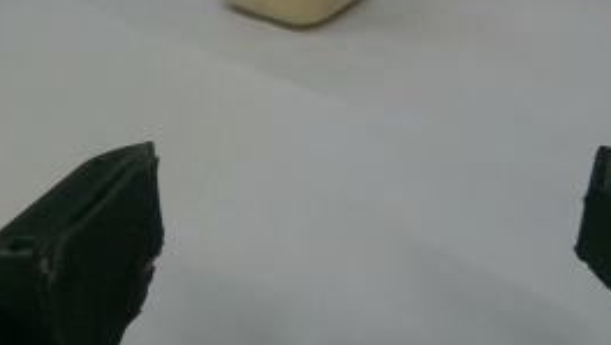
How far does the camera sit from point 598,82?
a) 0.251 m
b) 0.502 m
a
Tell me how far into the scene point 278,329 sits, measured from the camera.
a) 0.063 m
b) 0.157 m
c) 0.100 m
b
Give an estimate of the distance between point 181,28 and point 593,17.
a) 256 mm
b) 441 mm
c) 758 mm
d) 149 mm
a
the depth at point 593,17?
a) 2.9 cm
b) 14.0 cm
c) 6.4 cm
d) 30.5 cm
d
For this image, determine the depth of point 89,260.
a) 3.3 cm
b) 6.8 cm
b
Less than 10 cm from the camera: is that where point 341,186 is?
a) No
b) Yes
a
